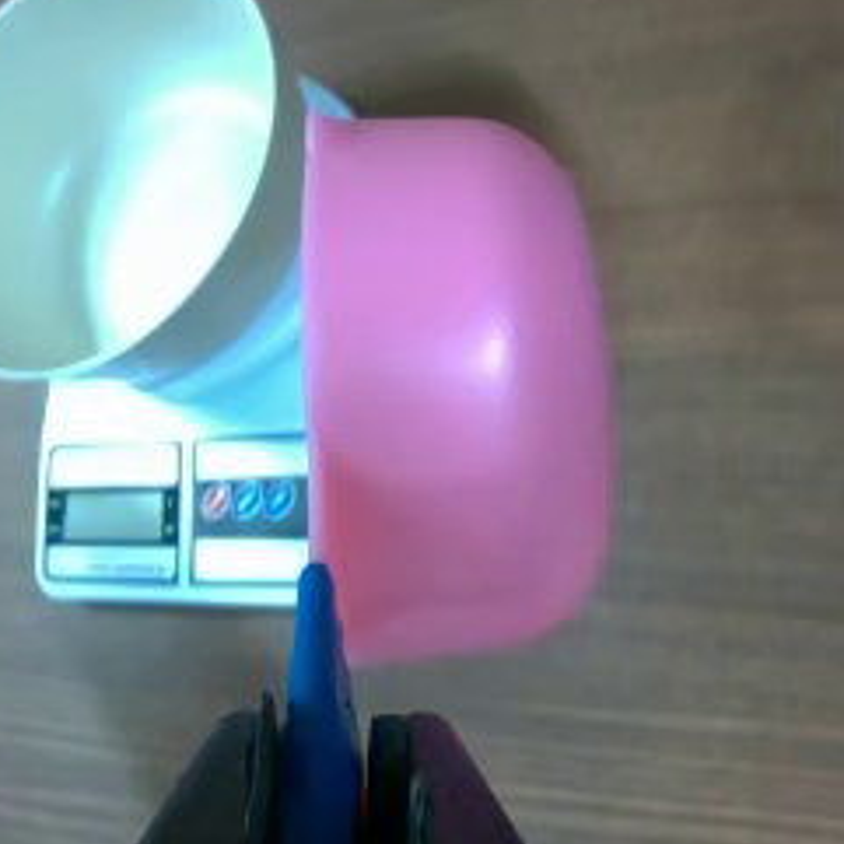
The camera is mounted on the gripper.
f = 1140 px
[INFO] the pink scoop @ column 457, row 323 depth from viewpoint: 4.5 in
